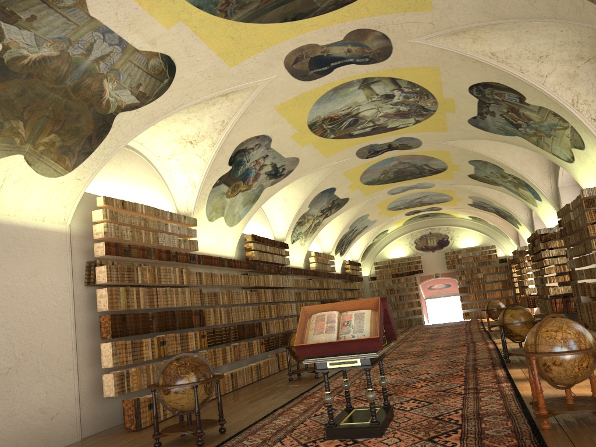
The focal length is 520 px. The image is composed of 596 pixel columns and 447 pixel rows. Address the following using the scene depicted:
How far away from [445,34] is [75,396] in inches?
405

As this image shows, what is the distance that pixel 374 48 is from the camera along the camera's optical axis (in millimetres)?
11484

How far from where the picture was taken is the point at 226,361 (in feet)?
48.6

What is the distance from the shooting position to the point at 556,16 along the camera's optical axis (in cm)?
867

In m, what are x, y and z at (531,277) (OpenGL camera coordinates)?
(11.77, -2.19, -26.00)

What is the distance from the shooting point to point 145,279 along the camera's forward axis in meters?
11.7

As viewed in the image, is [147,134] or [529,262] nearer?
[147,134]

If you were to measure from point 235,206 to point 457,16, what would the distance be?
9193 millimetres

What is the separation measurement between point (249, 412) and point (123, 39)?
7494 mm

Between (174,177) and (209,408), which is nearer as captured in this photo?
(209,408)

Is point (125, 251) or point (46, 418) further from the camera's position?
point (125, 251)

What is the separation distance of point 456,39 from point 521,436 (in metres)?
7.99

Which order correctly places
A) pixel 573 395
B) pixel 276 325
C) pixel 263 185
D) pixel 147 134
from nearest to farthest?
pixel 573 395 → pixel 147 134 → pixel 263 185 → pixel 276 325

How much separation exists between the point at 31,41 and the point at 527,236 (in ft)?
86.4

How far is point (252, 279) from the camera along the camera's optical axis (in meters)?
17.6

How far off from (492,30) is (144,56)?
6863 mm

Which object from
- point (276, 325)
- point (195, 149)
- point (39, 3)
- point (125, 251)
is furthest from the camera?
point (276, 325)

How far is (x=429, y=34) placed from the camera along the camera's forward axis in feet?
35.2

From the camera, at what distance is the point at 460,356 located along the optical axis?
15.4 meters

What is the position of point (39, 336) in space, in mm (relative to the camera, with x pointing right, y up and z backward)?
(-4658, -1842, -9291)

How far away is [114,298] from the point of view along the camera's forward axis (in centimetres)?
1056

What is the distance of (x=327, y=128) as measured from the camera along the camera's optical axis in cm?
1594

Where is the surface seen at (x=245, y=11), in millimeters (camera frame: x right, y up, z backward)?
(-953, 4068, -9436)
